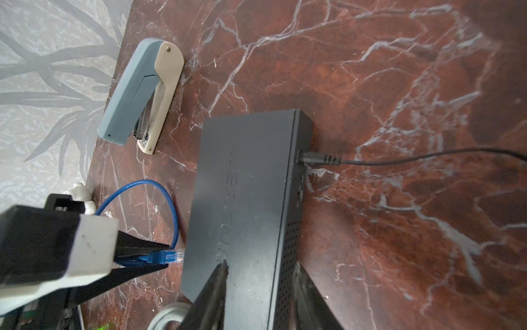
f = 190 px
1. move needed by the fingertips to reach the stapler at <143, 94>, gripper frame
Measure in centimetres. No need to be exact.
15 left, 6 up, 20 forward
2. Checking alignment with the thin black power lead at <319, 159>: does the arm go left or right?
right
3. How far does the arm still need to advance before the fingertips are even with the thin black power lead at <319, 159> in centimetres? No need to be exact.
5
